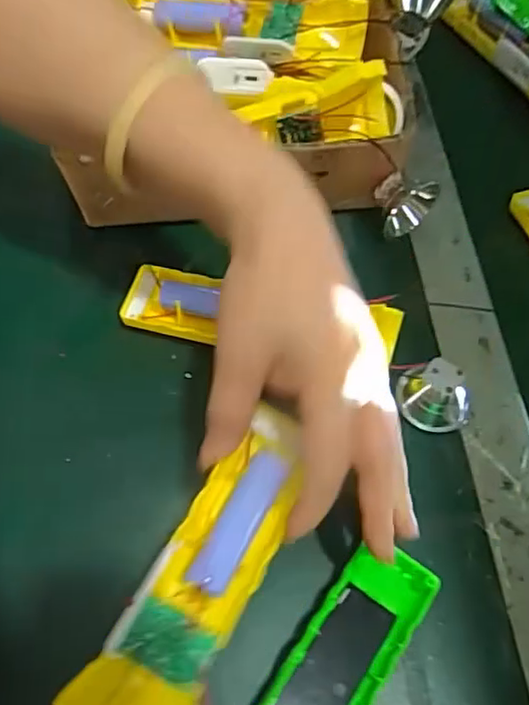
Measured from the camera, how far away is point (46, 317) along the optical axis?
1.211 feet

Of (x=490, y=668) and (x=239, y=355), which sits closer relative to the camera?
(x=239, y=355)

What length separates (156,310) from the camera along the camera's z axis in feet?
1.20

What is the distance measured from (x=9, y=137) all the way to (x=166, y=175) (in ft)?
0.74

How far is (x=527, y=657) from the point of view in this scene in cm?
28.6

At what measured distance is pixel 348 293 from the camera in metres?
0.25

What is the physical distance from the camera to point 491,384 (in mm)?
367

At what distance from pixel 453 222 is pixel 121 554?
31.1 centimetres

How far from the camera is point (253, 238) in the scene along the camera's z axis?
24.4cm

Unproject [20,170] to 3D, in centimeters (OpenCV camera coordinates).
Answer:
(-17.1, -12.2, 41.9)

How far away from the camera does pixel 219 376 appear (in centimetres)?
25.3

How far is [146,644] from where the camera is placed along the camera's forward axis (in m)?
0.22

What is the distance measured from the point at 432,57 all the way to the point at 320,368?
16.83 inches

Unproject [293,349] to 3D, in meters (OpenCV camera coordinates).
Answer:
(0.010, 0.002, 0.235)

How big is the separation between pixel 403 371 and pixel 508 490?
88 mm

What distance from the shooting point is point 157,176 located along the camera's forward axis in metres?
0.26

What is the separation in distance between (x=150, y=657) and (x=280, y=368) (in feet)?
0.42

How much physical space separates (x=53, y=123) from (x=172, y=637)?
22.9cm

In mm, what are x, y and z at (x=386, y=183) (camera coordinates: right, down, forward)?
(76, -103, 404)
